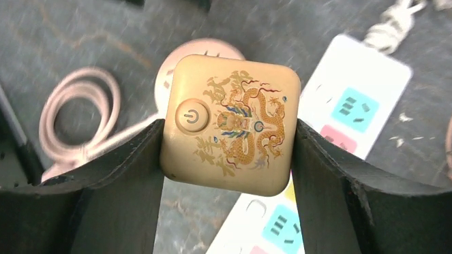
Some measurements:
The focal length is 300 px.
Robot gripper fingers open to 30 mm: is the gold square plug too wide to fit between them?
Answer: yep
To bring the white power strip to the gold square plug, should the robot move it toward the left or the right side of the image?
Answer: left
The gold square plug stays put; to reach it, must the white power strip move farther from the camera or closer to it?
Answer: closer
